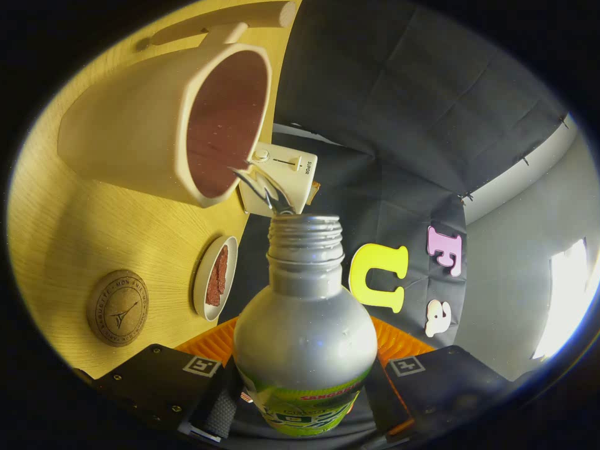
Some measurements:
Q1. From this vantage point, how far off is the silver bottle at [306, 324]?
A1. The depth is 6.8 cm.

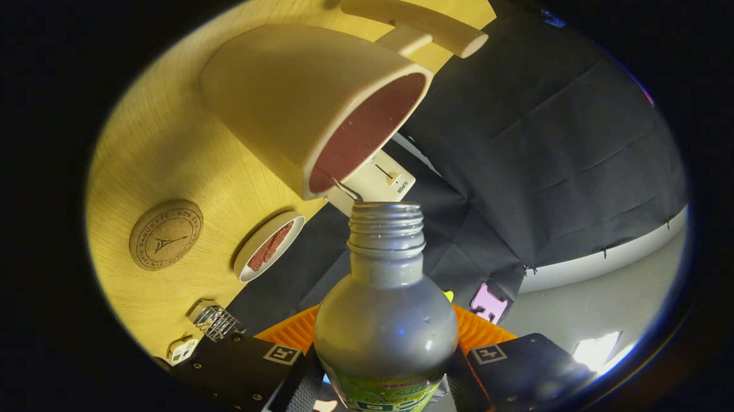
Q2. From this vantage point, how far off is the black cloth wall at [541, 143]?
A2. The depth is 63.5 cm.

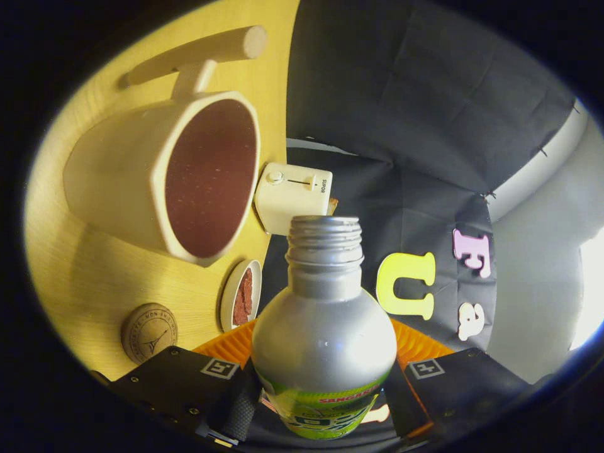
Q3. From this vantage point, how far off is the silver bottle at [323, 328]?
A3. The depth is 6.7 cm.

